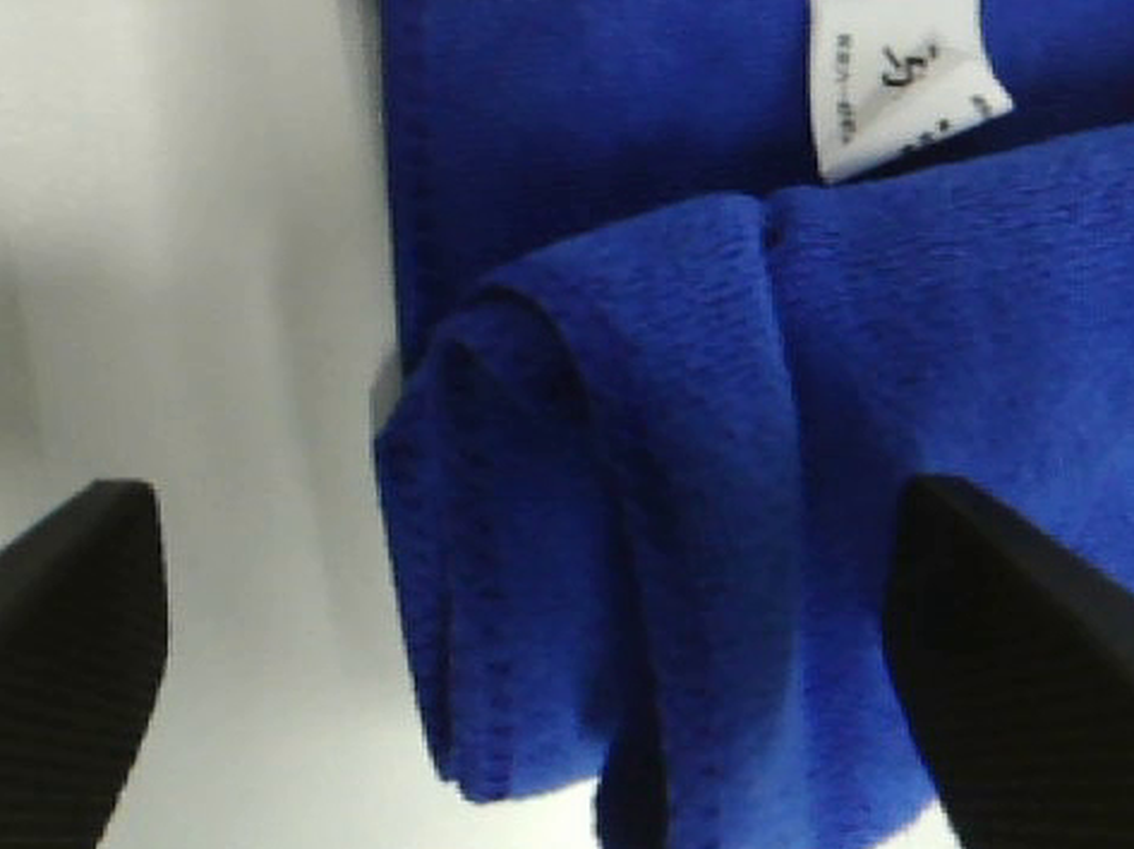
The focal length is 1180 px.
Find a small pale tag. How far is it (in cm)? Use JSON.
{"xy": [893, 77], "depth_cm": 16.3}
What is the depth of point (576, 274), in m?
0.114
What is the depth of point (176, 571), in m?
0.156
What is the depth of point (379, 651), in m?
0.164
